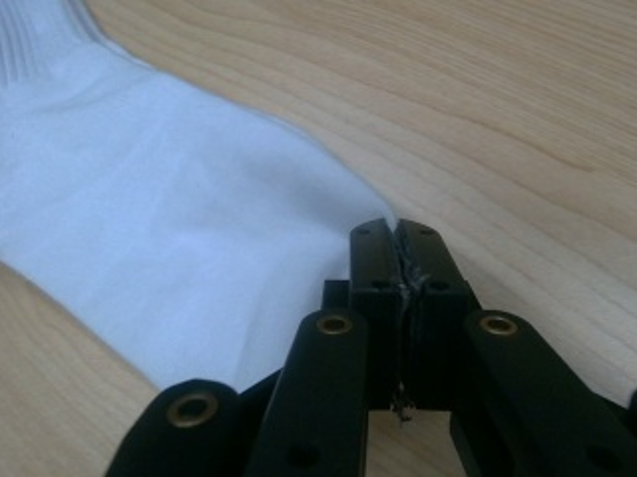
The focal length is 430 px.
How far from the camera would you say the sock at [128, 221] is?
15.2 centimeters.

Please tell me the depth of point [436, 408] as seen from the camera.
7.9 centimeters.

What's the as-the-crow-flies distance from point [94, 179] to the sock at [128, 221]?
2.7 centimeters.

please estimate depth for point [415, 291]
8.0 centimeters.

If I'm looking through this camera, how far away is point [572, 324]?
11.7 centimeters.

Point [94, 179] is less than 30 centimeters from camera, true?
Yep.

